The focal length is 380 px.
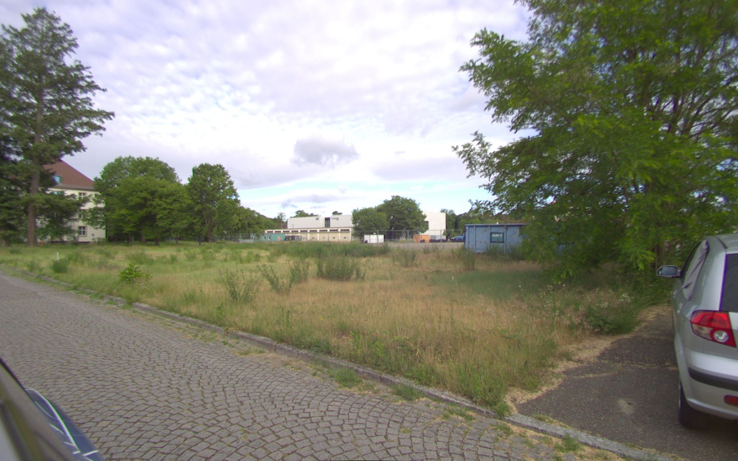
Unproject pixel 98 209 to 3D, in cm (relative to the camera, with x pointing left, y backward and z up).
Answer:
(5311, -7682, 381)

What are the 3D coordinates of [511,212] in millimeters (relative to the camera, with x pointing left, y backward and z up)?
(-3109, -8028, 345)

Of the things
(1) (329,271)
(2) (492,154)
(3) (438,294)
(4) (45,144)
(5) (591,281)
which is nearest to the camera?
(5) (591,281)

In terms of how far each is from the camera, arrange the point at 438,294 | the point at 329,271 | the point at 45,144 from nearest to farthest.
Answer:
the point at 438,294 → the point at 329,271 → the point at 45,144

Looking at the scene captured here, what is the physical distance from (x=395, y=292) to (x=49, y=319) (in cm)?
716

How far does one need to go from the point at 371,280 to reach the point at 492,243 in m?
8.40

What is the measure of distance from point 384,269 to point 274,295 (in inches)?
296

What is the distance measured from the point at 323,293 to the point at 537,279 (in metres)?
5.37

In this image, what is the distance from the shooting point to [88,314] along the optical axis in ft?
26.5

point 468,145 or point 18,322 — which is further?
point 468,145

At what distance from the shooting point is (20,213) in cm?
4757

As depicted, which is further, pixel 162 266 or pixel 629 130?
pixel 162 266

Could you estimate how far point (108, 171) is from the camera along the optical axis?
77.6 metres

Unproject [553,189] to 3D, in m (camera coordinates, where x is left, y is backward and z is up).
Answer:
(-4.27, -8.62, 0.86)

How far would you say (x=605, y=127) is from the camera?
17.1 feet

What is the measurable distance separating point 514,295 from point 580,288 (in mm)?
1255

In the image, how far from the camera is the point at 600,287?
304 inches

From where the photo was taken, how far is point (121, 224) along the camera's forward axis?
5905cm

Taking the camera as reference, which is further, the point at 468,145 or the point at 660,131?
the point at 468,145

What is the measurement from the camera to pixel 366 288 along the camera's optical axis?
10.4 meters

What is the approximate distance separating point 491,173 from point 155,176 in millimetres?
79768

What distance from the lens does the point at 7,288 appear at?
41.4ft

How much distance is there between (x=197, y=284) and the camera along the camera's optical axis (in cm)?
1160
